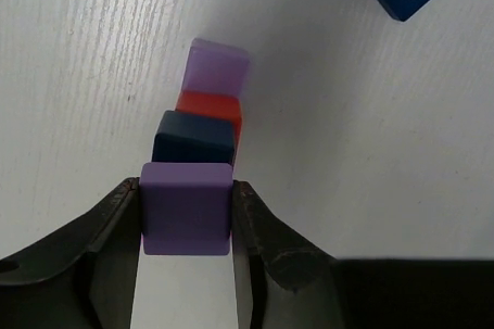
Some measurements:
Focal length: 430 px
Is the purple block seen at (x=216, y=66) on the left-hand side of the gripper? (yes/no)
Answer: no
does moving the purple block seen at (x=216, y=66) to the lilac cube seen at (x=185, y=197) mean bringing it closer to the camera or farther from the camera?
Answer: closer
Which way in the image, up or down, should the robot move the lilac cube seen at (x=185, y=197) to put it at the purple block seen at (x=216, y=66)?
Answer: up
